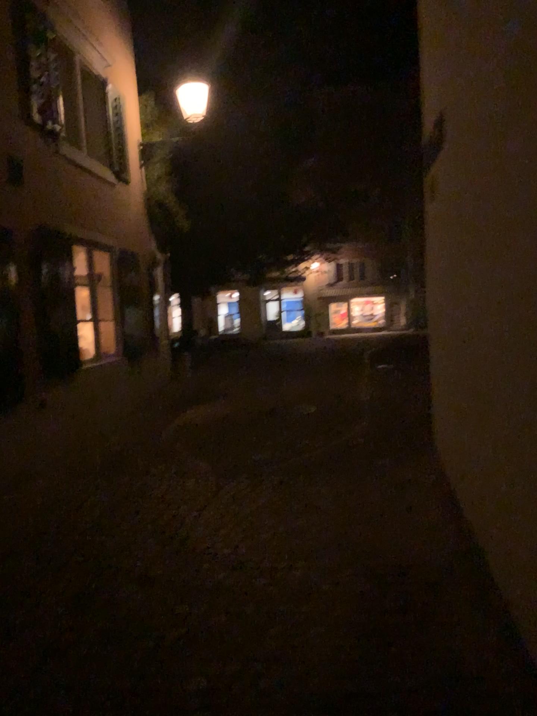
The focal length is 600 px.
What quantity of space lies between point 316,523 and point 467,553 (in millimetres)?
1008

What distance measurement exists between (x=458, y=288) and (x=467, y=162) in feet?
2.49

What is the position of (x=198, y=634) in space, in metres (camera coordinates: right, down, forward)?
(-0.31, 1.30, 2.74)

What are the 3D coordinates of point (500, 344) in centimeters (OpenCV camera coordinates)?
(97, -3, 248)

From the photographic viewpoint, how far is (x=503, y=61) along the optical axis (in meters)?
2.31

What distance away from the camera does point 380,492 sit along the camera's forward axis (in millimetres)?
4371

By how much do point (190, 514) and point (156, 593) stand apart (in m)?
1.11

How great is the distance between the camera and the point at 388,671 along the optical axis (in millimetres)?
2371

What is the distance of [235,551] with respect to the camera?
11.8ft

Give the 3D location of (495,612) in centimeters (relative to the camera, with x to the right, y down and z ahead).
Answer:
(103, 118, 270)

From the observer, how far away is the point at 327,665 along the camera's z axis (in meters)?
2.44

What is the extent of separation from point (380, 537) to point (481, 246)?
181 cm

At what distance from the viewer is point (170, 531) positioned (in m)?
3.95

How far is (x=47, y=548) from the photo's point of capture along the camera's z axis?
12.4 ft

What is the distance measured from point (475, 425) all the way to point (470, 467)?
300 mm

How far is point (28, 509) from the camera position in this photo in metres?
4.44

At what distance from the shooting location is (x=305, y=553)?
3457 millimetres
